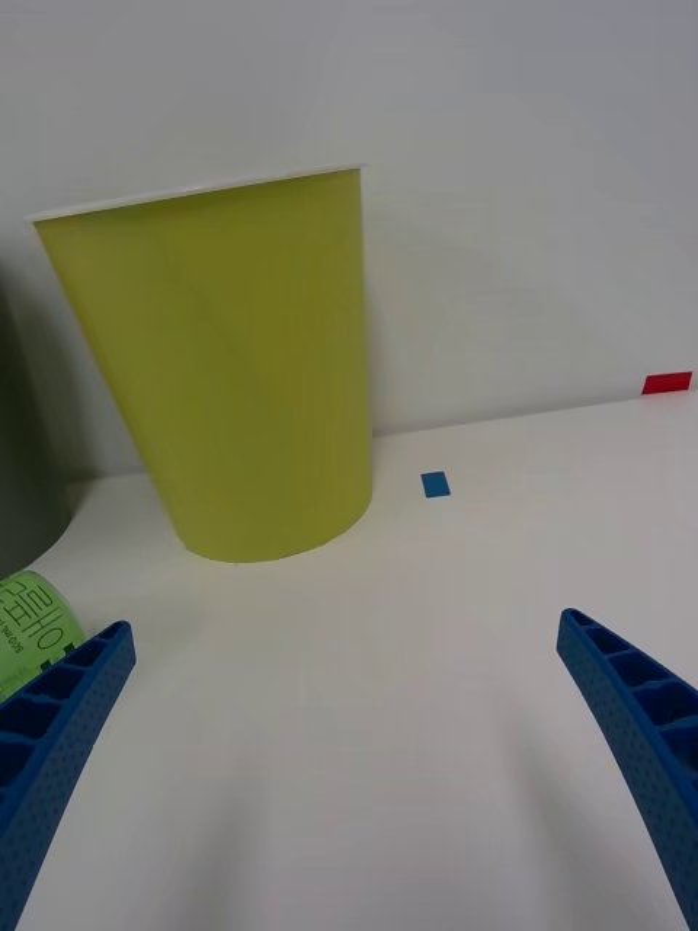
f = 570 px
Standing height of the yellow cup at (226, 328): 22.4 centimetres
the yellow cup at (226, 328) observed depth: 30.4 centimetres
